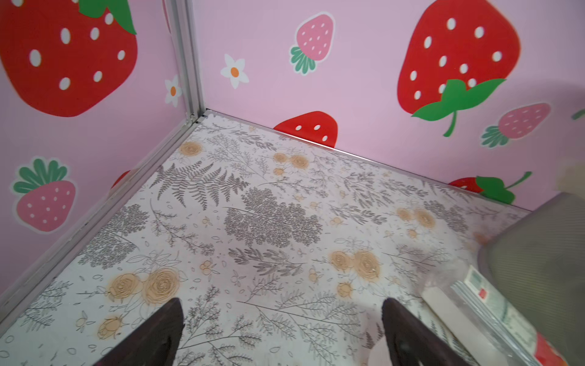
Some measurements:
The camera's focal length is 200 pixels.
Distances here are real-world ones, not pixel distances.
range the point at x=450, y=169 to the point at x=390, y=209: 21.4 cm.
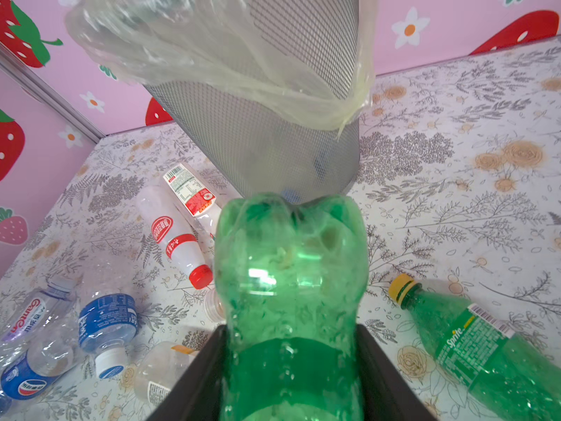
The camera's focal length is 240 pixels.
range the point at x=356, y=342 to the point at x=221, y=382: 4.8 cm.
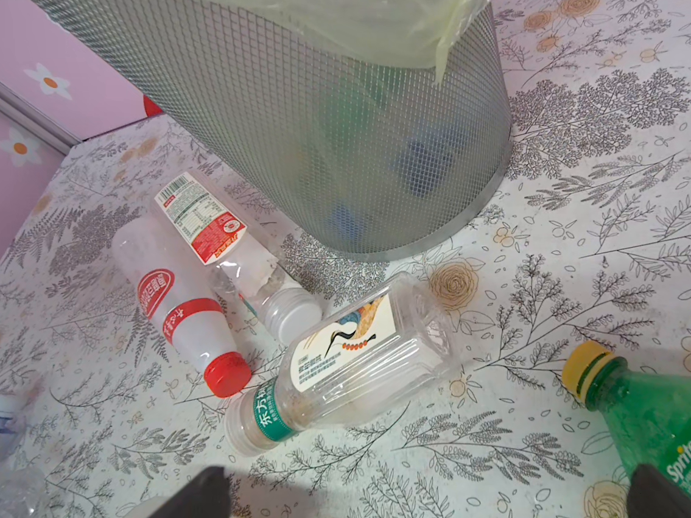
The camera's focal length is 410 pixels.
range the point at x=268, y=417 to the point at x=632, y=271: 25.1 cm.
